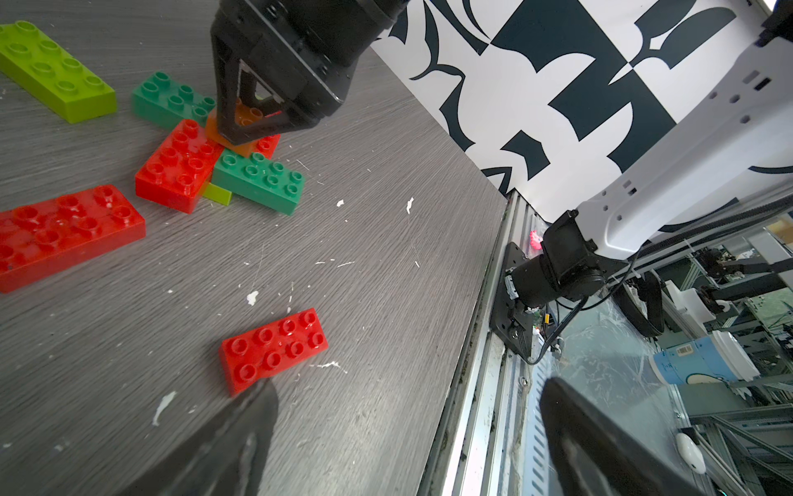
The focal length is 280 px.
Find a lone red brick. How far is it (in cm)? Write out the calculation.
Pixel: (273, 347)
Opposite edges: (263, 326), (280, 372)
Apparent span = √((280 - 263)² + (372 - 326)²) = 49 px
Real span ≈ 3.1 cm
Depth = focal length · real span / apparent span = 280 · 3.1 / 49 = 17.7 cm
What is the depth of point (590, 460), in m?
0.072
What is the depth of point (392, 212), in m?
0.372
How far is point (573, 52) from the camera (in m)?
0.530
